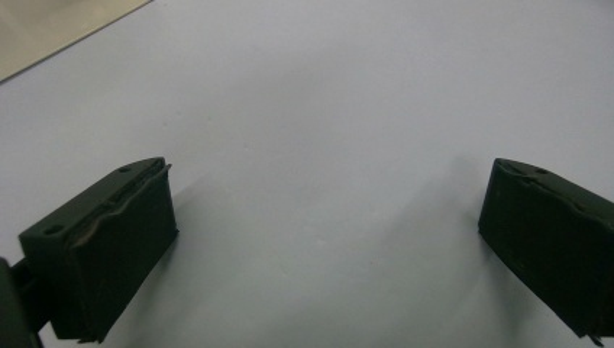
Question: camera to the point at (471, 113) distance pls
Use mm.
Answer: 112 millimetres

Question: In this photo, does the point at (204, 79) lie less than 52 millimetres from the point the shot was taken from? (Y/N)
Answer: N

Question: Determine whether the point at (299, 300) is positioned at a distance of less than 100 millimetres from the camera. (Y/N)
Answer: Y

